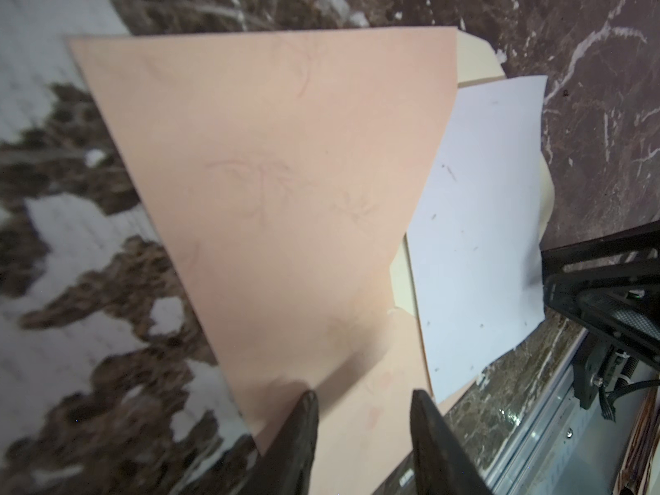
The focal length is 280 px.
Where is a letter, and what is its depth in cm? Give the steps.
Location: (482, 215)
Edges: (475, 377), (477, 85)
Size in pixels = sqrt((477 - 475)^2 + (377 - 85)^2) = 292 px
Physical size ≈ 13.7 cm
Depth = focal length * physical size / size in pixels = 280 * 13.7 / 292 = 13.1 cm
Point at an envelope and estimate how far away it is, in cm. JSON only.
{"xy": [277, 171], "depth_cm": 7.7}
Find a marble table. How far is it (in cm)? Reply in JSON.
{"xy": [619, 128], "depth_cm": 22.6}
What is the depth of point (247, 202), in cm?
7.4
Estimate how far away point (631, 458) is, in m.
0.463
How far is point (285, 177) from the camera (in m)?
0.079
